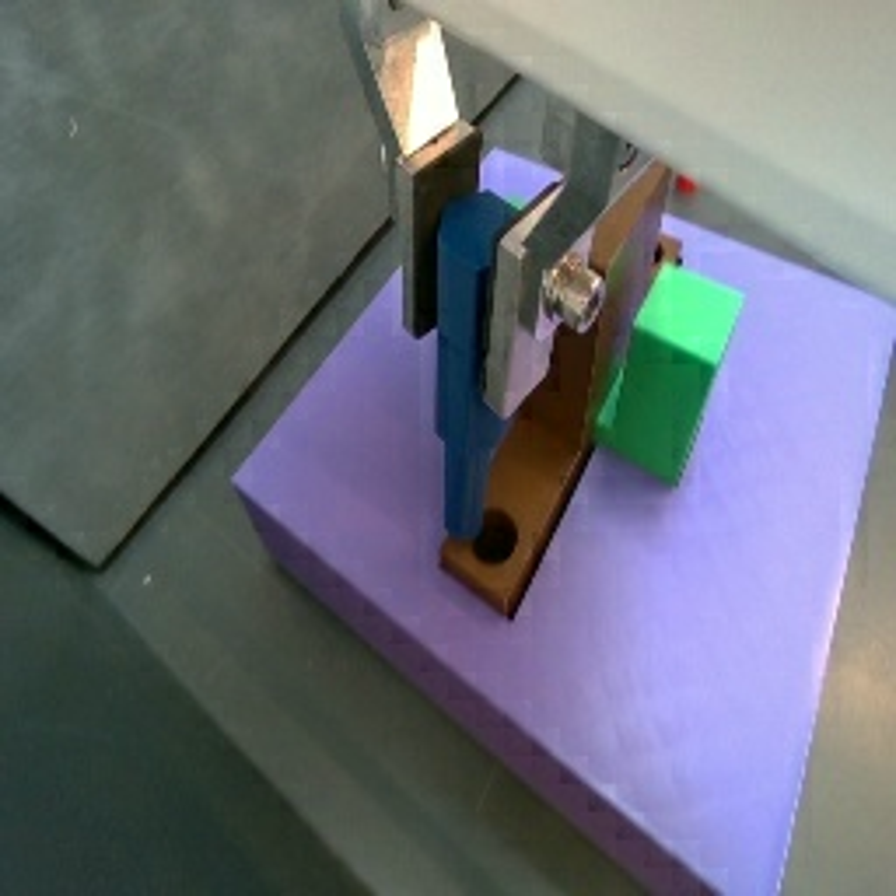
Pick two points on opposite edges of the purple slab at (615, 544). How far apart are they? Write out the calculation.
Actual size ≈ 24.2 cm
Edge pixels: (241, 467), (838, 591)
Apparent size = √((838 − 241)² + (591 − 467)²) = 610 px
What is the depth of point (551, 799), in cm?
21.3
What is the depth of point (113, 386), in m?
0.297
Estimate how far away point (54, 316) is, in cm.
28.3
